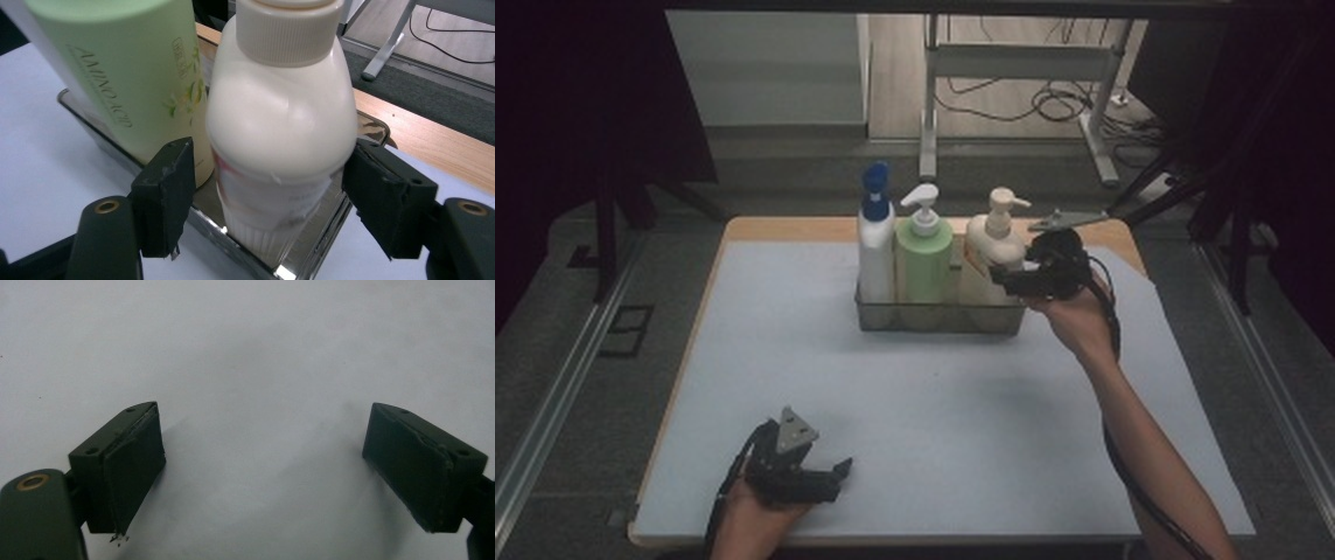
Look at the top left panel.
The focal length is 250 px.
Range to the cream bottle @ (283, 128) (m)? 0.072 metres
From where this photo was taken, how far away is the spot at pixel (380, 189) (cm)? 7.6 centimetres
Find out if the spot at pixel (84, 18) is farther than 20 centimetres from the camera no
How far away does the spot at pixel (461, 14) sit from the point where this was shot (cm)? 121.6 centimetres
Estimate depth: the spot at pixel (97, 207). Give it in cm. 6.4 centimetres
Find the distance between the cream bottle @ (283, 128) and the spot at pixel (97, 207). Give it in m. 0.053 metres
